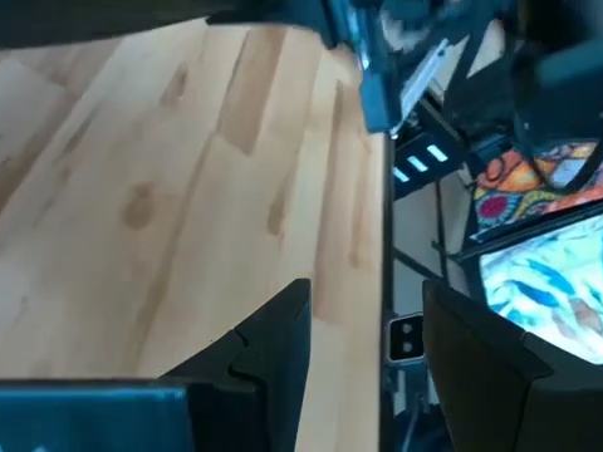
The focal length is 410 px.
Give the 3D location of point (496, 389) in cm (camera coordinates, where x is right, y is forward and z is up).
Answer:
(3.2, 6.3, -2.7)

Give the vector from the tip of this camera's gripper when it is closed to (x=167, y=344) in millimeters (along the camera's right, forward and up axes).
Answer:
(-99, 142, -51)

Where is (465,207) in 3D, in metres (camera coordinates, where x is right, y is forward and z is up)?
(1.019, 2.447, 0.113)

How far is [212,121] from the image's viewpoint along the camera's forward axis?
346mm

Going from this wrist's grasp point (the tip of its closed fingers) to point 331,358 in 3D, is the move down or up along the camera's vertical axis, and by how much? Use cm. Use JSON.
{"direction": "down", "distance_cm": 8.8}

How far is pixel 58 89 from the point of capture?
0.268 m

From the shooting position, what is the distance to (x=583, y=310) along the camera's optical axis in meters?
1.686

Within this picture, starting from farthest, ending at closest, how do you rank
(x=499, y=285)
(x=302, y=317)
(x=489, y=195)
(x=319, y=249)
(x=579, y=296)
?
(x=489, y=195)
(x=499, y=285)
(x=579, y=296)
(x=319, y=249)
(x=302, y=317)

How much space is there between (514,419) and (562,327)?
6.803 feet

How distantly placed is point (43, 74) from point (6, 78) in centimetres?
2.0

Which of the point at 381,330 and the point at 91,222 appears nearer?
the point at 91,222

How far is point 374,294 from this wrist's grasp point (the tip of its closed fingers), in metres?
0.302

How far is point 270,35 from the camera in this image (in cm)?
45.5

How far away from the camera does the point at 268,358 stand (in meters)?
0.064

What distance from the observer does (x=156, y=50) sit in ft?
1.100

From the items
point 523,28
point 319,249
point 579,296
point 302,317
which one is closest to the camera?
point 302,317

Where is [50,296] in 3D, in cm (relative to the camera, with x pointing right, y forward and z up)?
(-12.9, 22.1, -3.7)

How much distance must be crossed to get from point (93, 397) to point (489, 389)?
0.059m

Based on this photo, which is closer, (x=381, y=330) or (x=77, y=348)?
(x=77, y=348)

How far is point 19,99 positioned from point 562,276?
2.102m

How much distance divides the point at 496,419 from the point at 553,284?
83.36 inches

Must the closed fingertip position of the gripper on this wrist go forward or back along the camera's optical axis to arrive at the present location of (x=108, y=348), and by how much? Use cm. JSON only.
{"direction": "forward", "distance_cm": 12.1}

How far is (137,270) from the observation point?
25.6 cm

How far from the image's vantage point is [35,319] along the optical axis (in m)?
0.213

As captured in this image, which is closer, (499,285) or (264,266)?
(264,266)

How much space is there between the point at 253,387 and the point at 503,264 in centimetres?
225.1

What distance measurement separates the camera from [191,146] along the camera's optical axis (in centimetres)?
32.0
